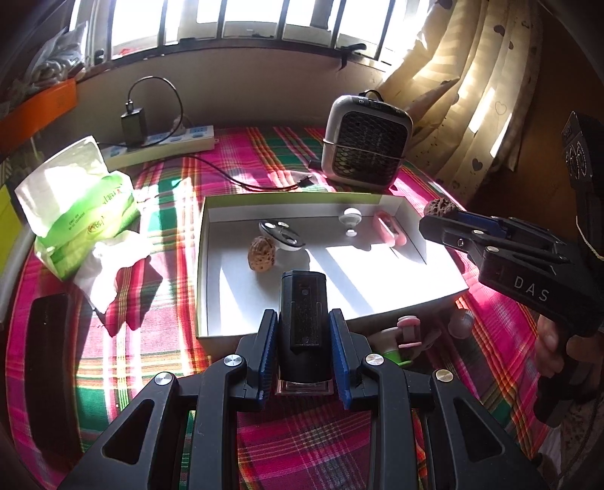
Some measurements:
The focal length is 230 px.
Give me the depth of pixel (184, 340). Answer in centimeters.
Approx. 15.3 centimeters
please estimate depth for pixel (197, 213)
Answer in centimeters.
Approx. 24.3 centimeters
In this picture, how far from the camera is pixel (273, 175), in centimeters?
Approx. 31.9 centimeters
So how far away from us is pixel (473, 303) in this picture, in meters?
Approx. 0.220 meters
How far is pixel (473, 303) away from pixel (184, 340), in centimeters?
Approx. 30.4 centimeters
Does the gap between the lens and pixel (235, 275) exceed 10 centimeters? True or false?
True
